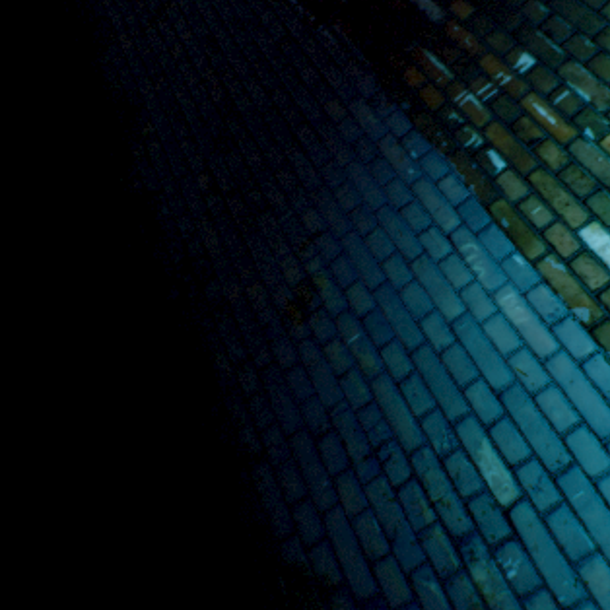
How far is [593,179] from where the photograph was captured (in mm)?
2118

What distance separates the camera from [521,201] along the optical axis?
2.24 metres

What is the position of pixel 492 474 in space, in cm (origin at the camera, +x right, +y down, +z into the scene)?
(61, 54, 198)

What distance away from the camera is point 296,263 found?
269 cm

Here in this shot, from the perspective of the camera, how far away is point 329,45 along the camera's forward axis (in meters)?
3.09

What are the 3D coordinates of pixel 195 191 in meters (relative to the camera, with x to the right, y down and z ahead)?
(-0.54, -0.59, 3.18)

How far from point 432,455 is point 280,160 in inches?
62.2

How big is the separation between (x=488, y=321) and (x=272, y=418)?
909 millimetres

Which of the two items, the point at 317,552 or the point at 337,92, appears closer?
the point at 317,552

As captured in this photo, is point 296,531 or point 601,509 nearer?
point 601,509

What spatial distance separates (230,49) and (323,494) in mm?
2505

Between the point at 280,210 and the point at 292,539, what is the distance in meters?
1.38

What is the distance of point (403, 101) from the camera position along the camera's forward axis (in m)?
2.71

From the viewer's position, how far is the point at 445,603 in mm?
1926

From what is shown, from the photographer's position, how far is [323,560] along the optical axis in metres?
2.17

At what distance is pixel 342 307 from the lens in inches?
98.1

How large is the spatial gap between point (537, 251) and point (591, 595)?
109 cm

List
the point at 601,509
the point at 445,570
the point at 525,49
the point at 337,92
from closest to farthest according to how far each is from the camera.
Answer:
the point at 601,509
the point at 445,570
the point at 525,49
the point at 337,92

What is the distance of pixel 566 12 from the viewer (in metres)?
2.38

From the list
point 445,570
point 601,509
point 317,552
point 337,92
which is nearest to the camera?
point 601,509

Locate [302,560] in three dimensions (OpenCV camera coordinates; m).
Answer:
(0.00, 0.86, 2.21)

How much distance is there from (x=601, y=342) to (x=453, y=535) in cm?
77

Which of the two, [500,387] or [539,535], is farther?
[500,387]
